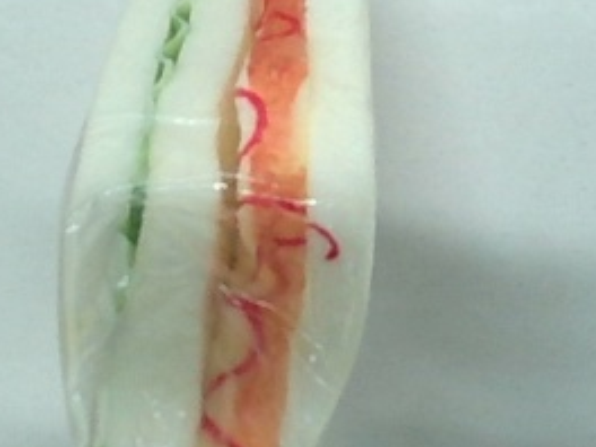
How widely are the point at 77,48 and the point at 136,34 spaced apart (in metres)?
0.083

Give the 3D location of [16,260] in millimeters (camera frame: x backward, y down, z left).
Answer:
(-260, 11, 84)

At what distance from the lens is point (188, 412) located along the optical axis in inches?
5.06

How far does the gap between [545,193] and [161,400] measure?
161 mm

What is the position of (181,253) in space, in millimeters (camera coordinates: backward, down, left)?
(-142, 5, 19)

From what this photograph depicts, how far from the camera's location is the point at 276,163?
0.497ft

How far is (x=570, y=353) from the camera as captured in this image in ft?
0.872

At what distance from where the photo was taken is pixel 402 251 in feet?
0.852

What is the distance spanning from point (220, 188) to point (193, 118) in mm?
17

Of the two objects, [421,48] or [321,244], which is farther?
[421,48]

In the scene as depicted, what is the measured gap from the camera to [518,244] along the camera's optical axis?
0.259 meters

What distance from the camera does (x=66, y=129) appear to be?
0.827ft

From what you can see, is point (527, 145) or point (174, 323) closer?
point (174, 323)

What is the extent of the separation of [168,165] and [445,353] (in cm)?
14.2

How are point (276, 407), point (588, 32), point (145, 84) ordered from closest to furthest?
point (276, 407) < point (145, 84) < point (588, 32)

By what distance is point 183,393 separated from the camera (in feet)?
0.426

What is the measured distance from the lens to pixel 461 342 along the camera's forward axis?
265 mm

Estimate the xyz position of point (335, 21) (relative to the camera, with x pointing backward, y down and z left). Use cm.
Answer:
(-17.0, -3.9, -0.7)

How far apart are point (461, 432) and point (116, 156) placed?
0.162 m

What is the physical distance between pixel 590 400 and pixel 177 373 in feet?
0.581

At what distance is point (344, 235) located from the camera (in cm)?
14.7

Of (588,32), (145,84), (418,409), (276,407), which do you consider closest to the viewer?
(276,407)

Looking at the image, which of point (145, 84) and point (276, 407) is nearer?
point (276, 407)
